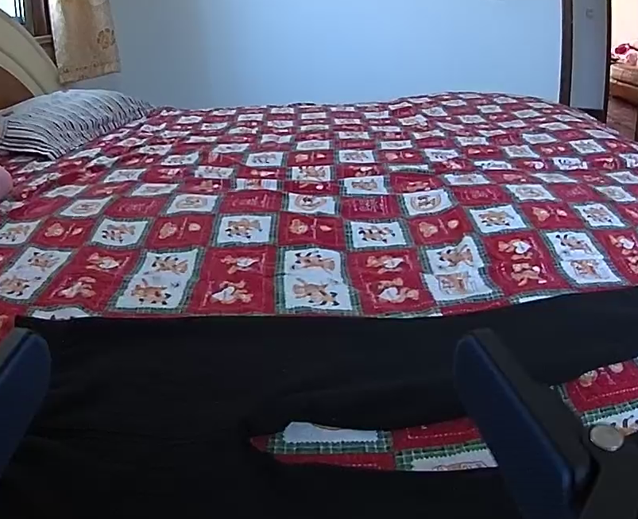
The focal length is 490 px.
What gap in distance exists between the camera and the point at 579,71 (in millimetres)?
3832

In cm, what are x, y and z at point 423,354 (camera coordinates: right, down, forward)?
(10.0, 9.1, 44.9)

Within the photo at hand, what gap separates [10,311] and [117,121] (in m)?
1.02

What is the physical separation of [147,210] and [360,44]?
1.91 m

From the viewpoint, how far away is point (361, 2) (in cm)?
220.7

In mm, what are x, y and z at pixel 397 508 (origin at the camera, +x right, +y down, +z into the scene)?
(58, 171, 301)

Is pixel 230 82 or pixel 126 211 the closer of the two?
pixel 126 211

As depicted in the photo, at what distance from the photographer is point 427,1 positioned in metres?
2.20

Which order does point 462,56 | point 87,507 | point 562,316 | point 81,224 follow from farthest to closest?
point 462,56 > point 81,224 > point 562,316 > point 87,507

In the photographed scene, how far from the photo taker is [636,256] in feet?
1.99

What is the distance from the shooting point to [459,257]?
0.64m

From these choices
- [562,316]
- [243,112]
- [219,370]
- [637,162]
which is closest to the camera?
[219,370]

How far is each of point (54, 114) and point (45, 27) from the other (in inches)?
29.62

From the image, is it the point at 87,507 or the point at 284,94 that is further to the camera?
the point at 284,94

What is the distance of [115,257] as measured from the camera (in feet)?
2.08

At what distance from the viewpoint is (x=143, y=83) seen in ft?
7.69

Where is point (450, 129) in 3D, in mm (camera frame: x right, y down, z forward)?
(357, -334, 1227)

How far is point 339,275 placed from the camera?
60.6 cm

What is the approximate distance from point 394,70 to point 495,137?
1.41 metres

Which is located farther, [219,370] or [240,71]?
[240,71]

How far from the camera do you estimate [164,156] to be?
104.8 centimetres

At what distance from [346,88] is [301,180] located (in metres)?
1.68

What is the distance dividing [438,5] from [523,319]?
222.7 cm
